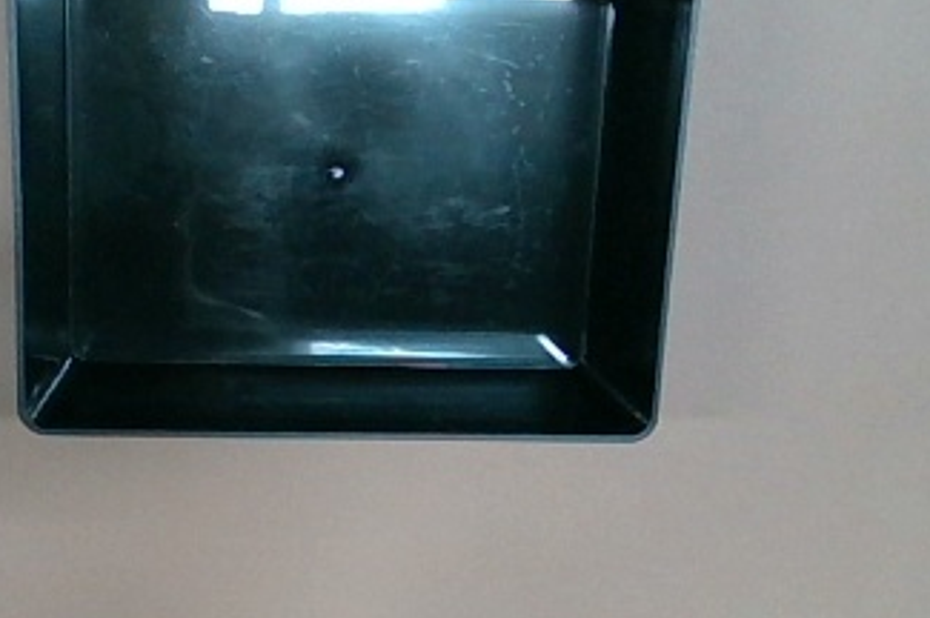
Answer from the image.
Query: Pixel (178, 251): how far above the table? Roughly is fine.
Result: roughly 0cm
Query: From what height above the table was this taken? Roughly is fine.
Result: roughly 63cm
